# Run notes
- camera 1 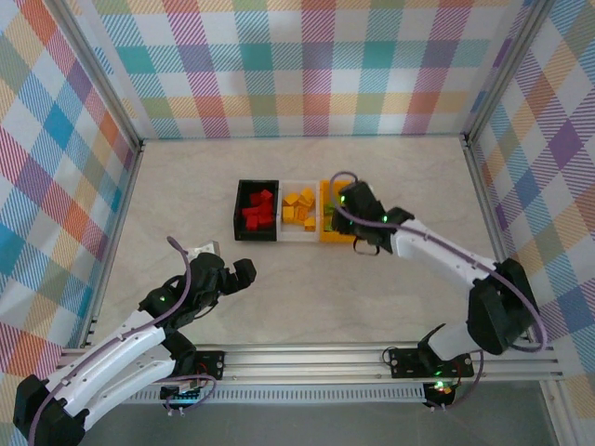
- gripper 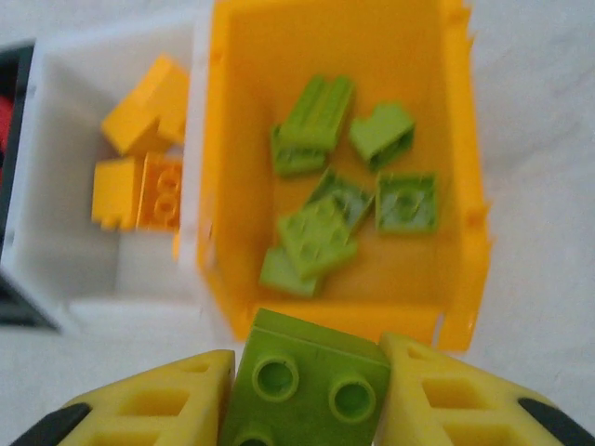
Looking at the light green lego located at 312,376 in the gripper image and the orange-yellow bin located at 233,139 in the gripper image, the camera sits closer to the light green lego.
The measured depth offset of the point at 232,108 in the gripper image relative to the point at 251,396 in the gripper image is 107 millimetres.
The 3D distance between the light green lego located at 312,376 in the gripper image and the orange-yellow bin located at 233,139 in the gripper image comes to 136 millimetres.
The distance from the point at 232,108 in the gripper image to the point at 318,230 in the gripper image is 75 millimetres.
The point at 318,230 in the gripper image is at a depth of 184 millimetres.
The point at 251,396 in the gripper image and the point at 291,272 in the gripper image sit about 122 millimetres from each other.
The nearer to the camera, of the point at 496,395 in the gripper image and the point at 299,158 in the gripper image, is the point at 496,395 in the gripper image.
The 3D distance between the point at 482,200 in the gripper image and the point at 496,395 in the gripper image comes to 91 millimetres.
